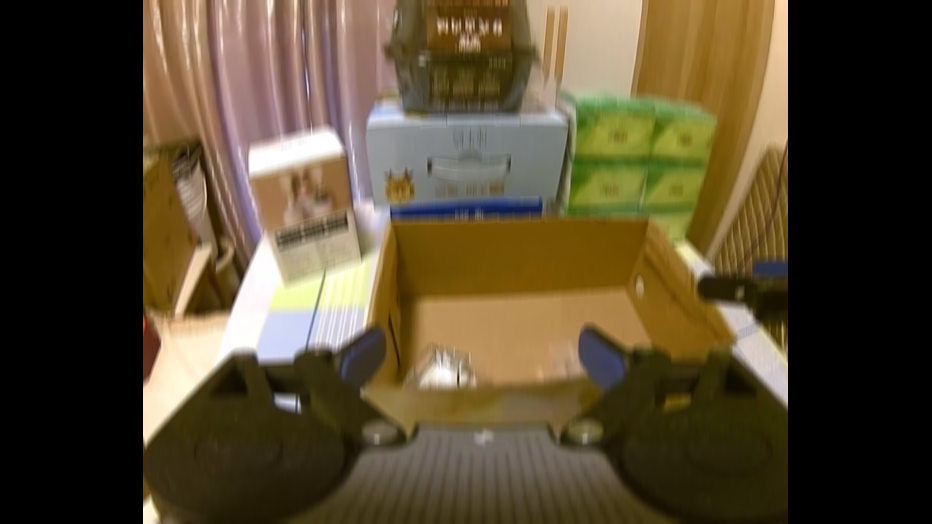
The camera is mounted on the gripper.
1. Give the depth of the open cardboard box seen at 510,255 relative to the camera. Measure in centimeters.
42.8 centimetres
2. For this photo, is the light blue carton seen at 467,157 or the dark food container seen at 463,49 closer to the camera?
the dark food container
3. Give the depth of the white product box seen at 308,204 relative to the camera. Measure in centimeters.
42.8 centimetres
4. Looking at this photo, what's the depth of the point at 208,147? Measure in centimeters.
110.3 centimetres
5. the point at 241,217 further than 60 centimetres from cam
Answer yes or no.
yes
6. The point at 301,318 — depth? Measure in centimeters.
43.4 centimetres
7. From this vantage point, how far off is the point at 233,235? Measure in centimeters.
137.9 centimetres
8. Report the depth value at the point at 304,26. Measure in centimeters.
97.8 centimetres
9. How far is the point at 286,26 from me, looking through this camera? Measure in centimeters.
96.7 centimetres
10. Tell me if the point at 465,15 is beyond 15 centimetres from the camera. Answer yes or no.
yes
